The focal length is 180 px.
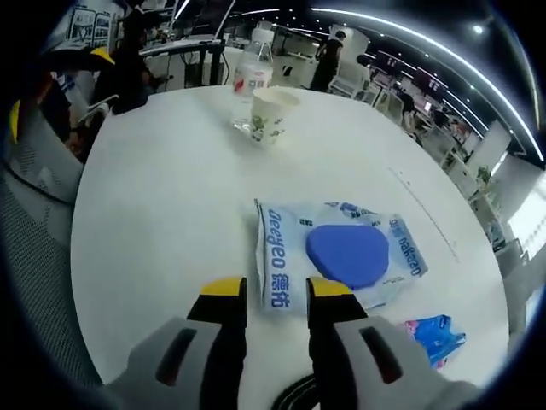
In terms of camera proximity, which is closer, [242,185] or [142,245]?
[142,245]

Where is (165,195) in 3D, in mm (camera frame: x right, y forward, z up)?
(-122, 173, 7)

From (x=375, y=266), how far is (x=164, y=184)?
0.254 m

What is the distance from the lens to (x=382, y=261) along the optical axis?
6.65 inches

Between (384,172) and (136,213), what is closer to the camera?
(136,213)

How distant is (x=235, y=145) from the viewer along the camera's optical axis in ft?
0.845

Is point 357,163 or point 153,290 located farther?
point 357,163

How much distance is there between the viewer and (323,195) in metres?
0.233

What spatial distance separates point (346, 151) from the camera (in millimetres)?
337

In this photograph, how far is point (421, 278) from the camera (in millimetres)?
179

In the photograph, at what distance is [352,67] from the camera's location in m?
2.040

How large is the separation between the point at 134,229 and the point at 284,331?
16.9cm

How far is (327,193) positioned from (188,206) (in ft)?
0.568

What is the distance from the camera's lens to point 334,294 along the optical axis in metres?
0.081

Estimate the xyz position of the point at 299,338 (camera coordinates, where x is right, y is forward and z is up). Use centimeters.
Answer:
(2.0, 11.7, -11.4)

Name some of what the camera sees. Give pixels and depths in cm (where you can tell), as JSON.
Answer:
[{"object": "bottle", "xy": [252, 78], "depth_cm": 22.0}, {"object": "small blue pack", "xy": [433, 332]}, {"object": "wipes pack", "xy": [341, 253], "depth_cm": 16.7}, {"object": "desk", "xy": [163, 223], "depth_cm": 15.3}, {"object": "cup", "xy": [273, 113], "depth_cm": 21.2}]

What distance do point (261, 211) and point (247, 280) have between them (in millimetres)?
64

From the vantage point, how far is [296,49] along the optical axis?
12.111 feet
